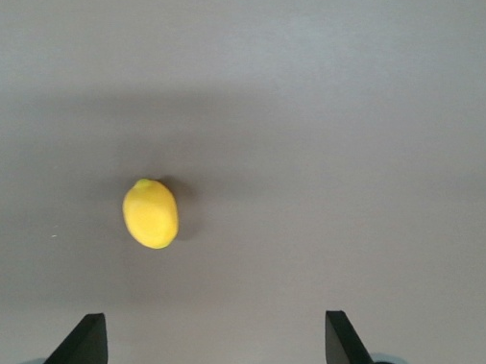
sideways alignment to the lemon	0.095 m left
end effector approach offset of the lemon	0.280 m
